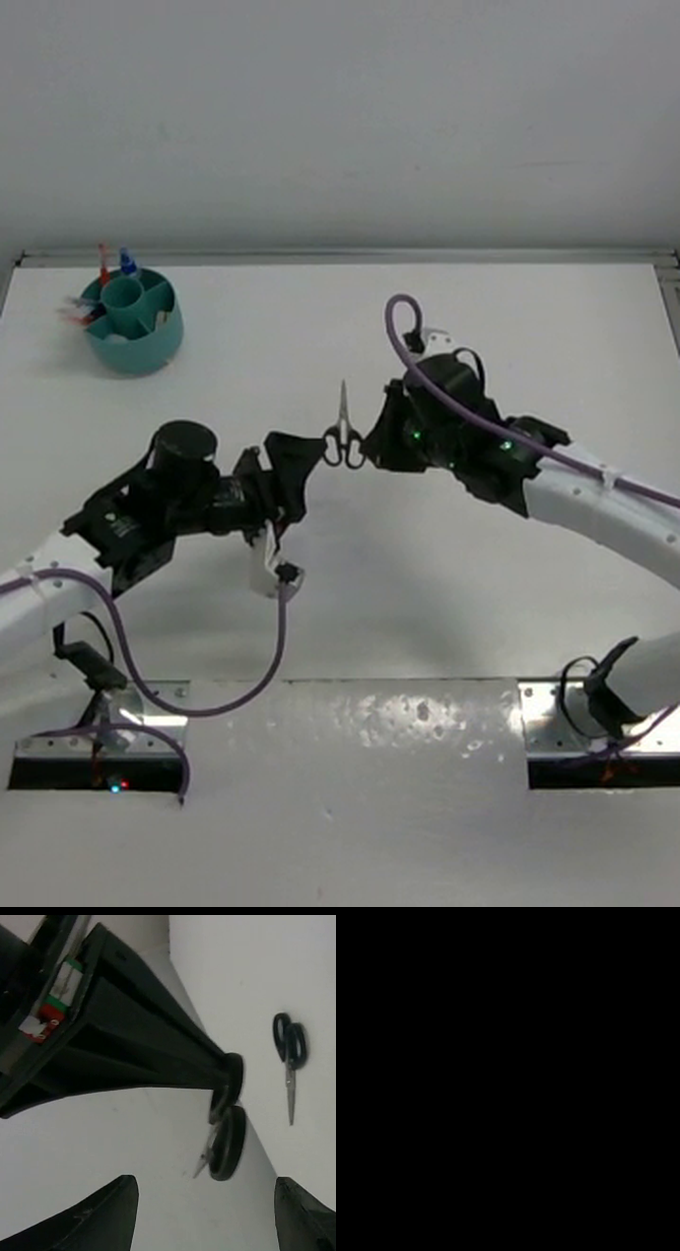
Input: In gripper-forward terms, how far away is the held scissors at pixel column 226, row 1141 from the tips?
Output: 3.4 cm
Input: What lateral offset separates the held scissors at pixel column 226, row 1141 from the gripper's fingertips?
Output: 0.9 cm right
